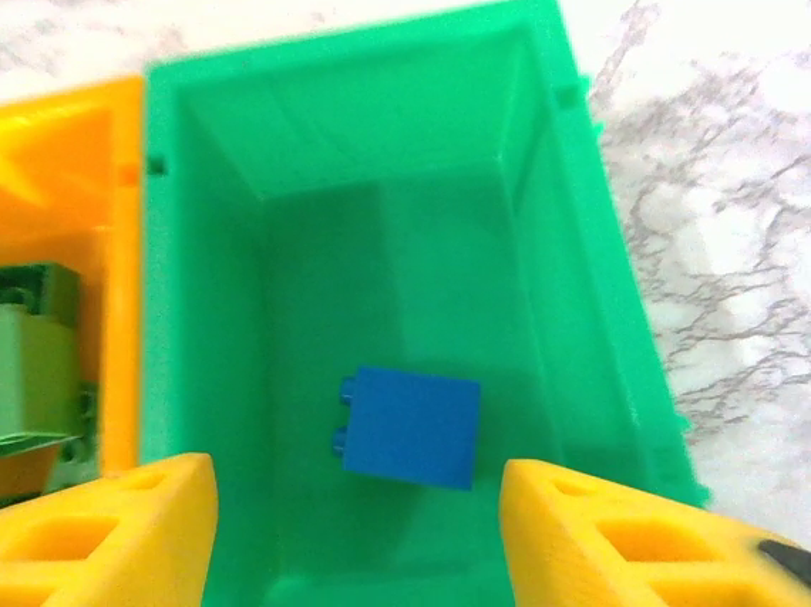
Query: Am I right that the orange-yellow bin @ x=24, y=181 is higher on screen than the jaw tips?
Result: Yes.
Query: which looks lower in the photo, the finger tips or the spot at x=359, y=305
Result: The finger tips.
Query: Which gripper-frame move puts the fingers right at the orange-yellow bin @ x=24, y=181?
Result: Left: 12.1cm; up: 1.7cm; forward: 12.5cm.
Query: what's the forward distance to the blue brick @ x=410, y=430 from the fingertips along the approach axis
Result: 6.1cm.
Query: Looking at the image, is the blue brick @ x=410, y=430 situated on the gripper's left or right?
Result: Right.
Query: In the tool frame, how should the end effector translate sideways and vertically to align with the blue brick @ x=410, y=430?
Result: Right: 1.5cm; down: 4.0cm.
